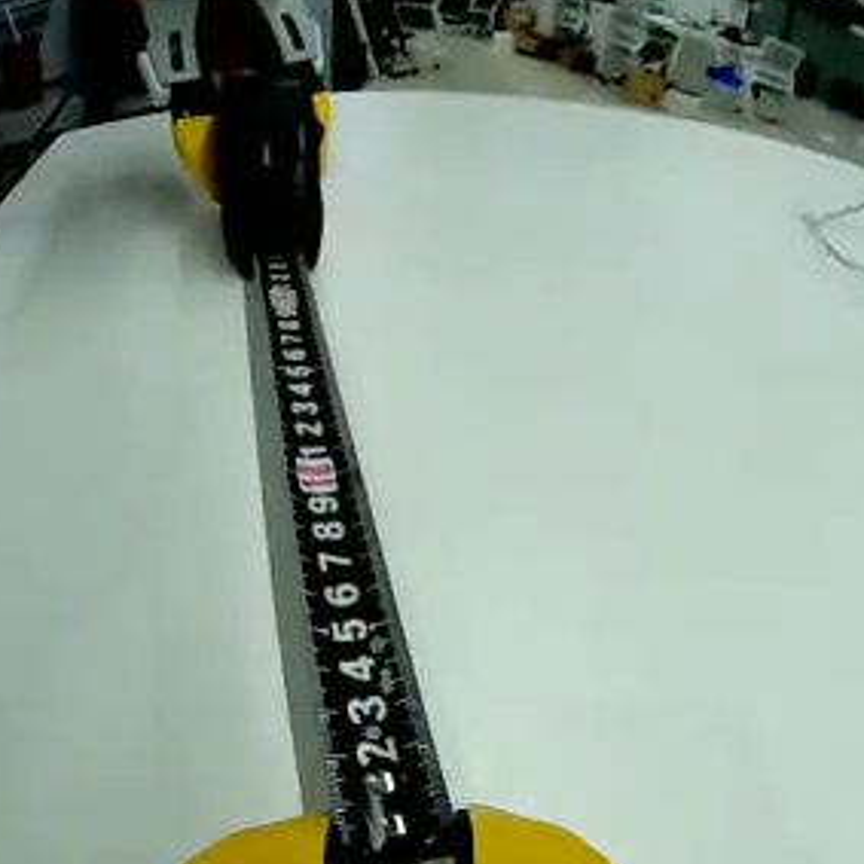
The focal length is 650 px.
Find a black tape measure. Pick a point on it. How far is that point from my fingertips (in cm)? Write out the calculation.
Where the fingertips would meet: pixel (417, 788), depth ≈ 12.5 cm
Black tape measure: pixel (386, 798), depth ≈ 11.4 cm
Forward = object depth - fingertip depth = 11.4 - 12.5 = -1.1 cm
Right of the fingertips ≈ -0.6 cm
Down from the fingertips ≈ -0.4 cm
Total distance = sqrt(forward^2 + right^2 + down^2) = sqrt((-1.1)^2 + (-0.6)^2 + (-0.4)^2) = 1.3 cm
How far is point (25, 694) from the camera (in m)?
0.135
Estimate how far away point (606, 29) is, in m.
3.020
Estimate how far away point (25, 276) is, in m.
0.266
